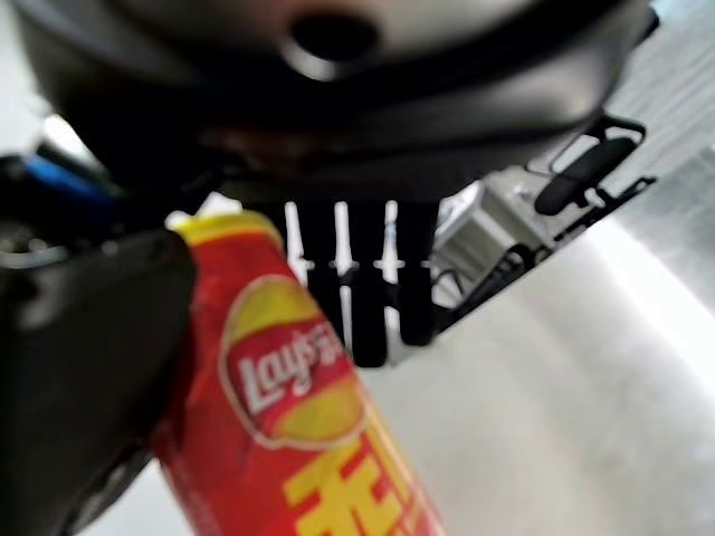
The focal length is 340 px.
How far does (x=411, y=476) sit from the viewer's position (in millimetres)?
92

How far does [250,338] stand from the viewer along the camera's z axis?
0.264ft

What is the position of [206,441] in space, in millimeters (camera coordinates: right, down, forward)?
(-32, 35, 72)

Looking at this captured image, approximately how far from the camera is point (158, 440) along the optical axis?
76mm

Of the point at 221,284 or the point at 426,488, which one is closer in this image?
the point at 221,284

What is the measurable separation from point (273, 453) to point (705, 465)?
15.9cm

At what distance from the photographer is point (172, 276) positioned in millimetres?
64

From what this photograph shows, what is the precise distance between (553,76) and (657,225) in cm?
26.9

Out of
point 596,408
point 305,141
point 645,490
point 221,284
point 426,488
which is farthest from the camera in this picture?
point 426,488

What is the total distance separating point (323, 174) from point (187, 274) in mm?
33

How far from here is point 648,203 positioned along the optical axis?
268 millimetres

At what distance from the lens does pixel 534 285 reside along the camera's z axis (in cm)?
34.4

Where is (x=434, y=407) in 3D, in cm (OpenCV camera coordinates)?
(8.0, 13.3, 35.0)

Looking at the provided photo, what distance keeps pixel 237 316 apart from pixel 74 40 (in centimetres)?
5.4

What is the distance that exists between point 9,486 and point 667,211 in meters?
0.347

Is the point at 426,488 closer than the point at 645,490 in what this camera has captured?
No

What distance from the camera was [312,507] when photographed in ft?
0.258

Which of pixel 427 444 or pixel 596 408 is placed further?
pixel 427 444

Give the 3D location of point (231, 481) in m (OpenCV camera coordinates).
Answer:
(-0.028, 0.045, 0.076)

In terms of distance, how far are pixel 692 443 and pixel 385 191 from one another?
0.164 m

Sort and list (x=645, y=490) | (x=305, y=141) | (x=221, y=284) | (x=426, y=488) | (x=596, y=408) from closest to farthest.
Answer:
(x=305, y=141) → (x=221, y=284) → (x=645, y=490) → (x=596, y=408) → (x=426, y=488)

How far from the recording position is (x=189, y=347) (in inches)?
2.89

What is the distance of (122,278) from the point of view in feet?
0.201
